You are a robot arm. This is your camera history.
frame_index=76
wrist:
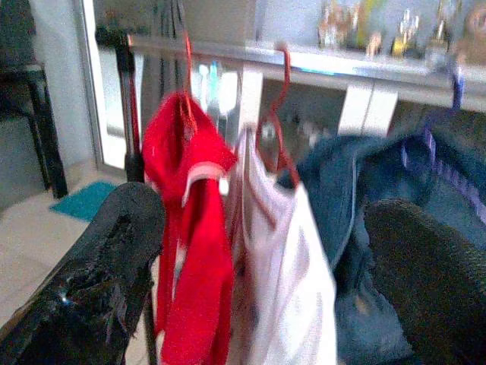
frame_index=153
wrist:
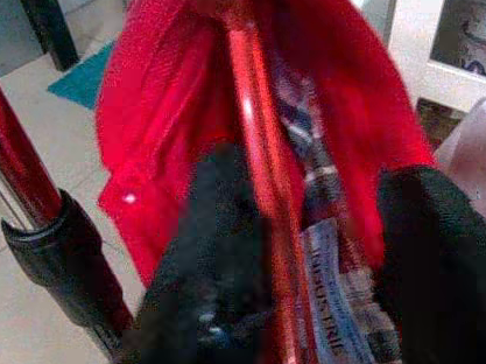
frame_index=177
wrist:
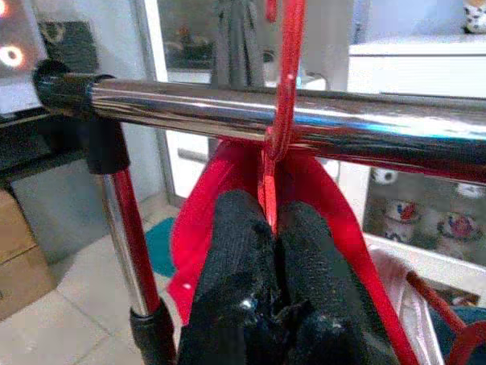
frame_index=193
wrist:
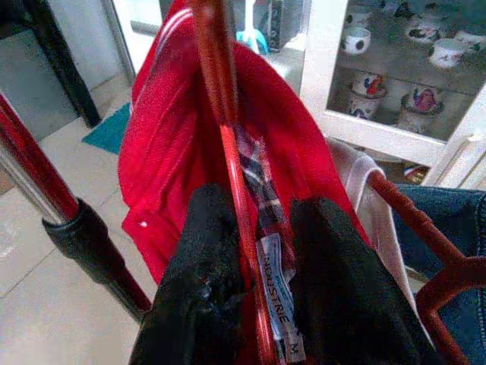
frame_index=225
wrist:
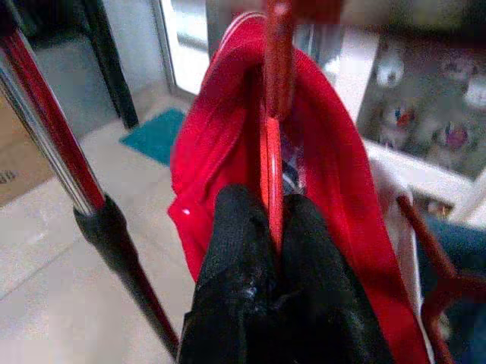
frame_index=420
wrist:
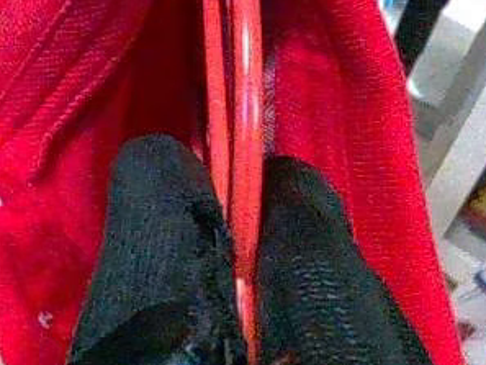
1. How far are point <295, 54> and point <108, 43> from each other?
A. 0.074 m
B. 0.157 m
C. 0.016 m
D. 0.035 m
D.
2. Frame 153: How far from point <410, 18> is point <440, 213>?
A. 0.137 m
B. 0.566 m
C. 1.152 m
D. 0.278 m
B.
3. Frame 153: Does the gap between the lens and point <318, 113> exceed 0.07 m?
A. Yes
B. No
A.
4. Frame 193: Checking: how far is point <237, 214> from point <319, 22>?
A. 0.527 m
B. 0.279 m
A.
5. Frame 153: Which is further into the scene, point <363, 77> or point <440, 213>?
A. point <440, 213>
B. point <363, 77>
B.
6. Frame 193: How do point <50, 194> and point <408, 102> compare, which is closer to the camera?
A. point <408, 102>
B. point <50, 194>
B.
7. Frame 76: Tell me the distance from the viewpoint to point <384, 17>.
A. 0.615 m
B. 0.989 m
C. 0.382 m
B.
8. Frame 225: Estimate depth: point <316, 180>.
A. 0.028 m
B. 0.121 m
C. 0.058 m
B.
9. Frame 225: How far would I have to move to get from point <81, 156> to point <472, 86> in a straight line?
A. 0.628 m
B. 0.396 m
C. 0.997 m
A.
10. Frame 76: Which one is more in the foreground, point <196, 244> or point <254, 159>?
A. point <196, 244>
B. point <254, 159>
A.
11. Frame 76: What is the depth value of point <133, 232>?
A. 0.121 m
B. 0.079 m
B.
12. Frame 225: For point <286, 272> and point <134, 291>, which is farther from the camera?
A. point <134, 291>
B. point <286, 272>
A.
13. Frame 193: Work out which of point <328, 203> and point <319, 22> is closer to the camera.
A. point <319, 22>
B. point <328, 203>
B.
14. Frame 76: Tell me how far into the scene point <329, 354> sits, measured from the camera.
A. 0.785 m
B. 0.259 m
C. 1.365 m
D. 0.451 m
B.
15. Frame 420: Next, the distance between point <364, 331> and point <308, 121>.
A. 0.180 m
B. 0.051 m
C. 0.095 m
B.
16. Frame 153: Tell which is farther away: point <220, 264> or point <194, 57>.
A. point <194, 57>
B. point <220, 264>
A.
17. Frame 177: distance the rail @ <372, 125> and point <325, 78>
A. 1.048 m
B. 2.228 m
A.
